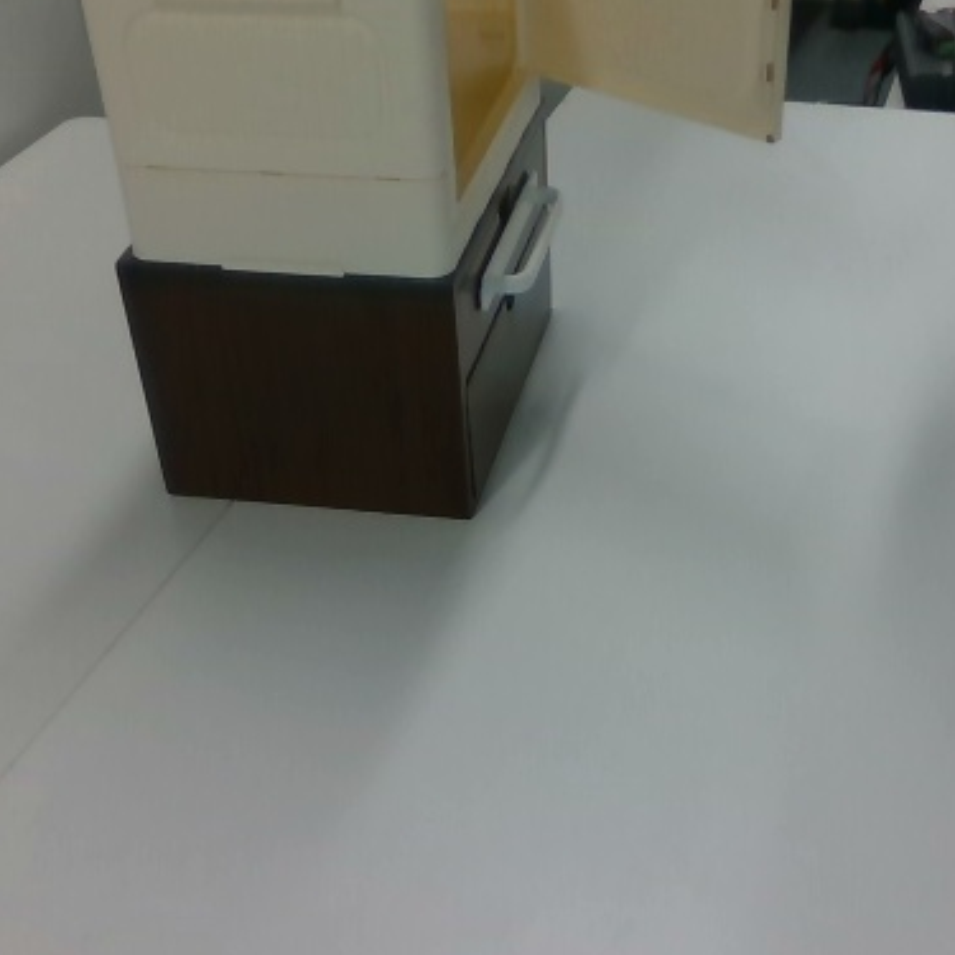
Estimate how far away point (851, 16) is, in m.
1.102
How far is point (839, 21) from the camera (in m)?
1.108
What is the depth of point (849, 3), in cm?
109.8
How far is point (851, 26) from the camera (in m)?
1.113
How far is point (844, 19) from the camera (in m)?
1.105
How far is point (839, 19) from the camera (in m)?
1.107
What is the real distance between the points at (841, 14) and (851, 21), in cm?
0.9
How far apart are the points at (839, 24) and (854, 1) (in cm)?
2.2
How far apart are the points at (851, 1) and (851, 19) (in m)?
0.012
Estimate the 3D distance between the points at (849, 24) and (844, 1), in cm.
1.7
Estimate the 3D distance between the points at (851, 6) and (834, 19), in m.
0.018
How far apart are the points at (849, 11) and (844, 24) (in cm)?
1.2
